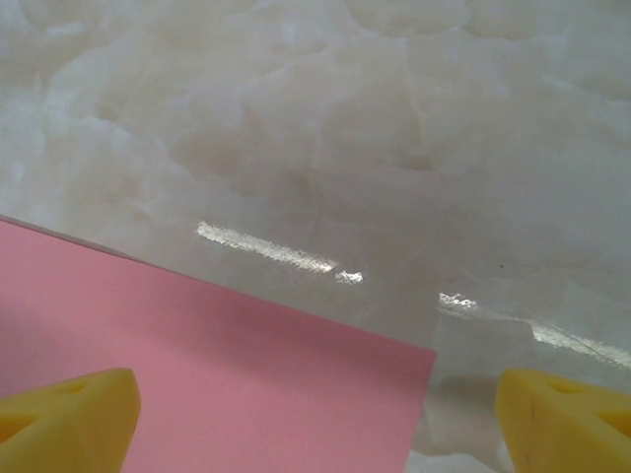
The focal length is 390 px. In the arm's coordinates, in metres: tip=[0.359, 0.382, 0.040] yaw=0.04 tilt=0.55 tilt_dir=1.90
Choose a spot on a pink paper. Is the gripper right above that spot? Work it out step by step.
Pink paper: pixel (257, 386)
Where the gripper would land: (333, 359)
Gap right in the image ≈ -0.025 m
Gap up in the image ≈ -0.010 m
Image right, in the arm's axes = (cos(yaw), sin(yaw)) = (cos(0.04), sin(0.04)) = (0.999, 0.040)
Image up, in the arm's axes = (-sin(yaw), cos(yaw)) = (-0.040, 0.999)
Move = gap right * image right + gap up * image up = -0.025 * (0.999, 0.040) + (-0.010) * (-0.040, 0.999) = (-0.025, -0.011) m
Goal = tip + move = (0.359, 0.382) + (-0.025, -0.011) = (0.334, 0.371) m
Distance to move = sqrt((-0.025)^2 + (-0.011)^2) = 0.027 m
Lined up (within 0.02 m)? 0.027 >= 0.02, so no
